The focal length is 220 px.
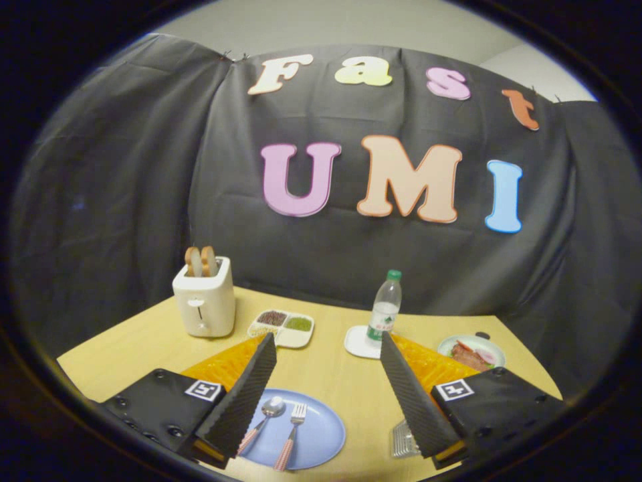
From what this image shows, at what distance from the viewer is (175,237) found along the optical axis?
83.7cm

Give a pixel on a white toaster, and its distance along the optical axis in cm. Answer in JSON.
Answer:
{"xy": [204, 298], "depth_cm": 41.7}

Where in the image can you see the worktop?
(123, 348)

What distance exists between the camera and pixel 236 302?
0.646 metres

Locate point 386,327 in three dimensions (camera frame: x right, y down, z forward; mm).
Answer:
(147, 225, 444)

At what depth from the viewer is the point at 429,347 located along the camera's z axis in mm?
454

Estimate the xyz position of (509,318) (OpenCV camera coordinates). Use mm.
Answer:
(789, 365, 601)

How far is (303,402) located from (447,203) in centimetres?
72.5

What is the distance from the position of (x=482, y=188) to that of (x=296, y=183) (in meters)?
0.647

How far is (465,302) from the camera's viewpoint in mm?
655

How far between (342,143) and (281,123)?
0.256 m

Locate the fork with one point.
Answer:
[291, 436]

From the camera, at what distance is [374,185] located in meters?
0.667

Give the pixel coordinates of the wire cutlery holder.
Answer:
(402, 440)

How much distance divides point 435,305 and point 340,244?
43.3 centimetres

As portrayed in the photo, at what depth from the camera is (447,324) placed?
0.557 metres

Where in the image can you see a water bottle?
(386, 308)

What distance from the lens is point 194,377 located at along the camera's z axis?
0.071m

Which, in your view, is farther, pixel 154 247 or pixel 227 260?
pixel 154 247

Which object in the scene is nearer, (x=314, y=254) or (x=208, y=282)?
(x=208, y=282)

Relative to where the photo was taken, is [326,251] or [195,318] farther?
[326,251]

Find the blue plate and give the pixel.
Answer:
(324, 438)

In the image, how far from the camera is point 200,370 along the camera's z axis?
79 mm
